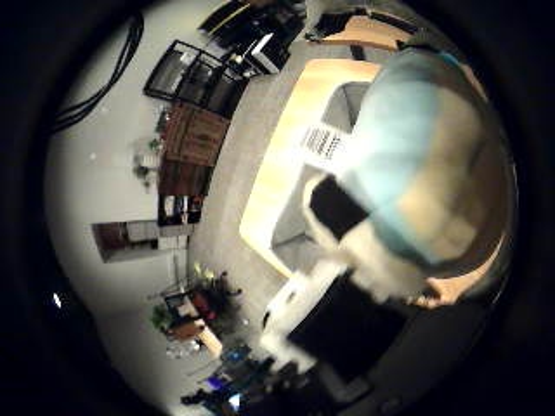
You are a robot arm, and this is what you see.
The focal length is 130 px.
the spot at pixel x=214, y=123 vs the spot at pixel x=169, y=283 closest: the spot at pixel x=214, y=123
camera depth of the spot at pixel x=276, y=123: 1.33 m
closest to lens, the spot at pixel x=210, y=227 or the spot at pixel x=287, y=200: the spot at pixel x=287, y=200
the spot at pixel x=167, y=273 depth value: 2.41 m
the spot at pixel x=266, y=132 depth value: 1.42 m
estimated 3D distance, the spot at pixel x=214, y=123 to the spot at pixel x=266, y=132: 0.91 m
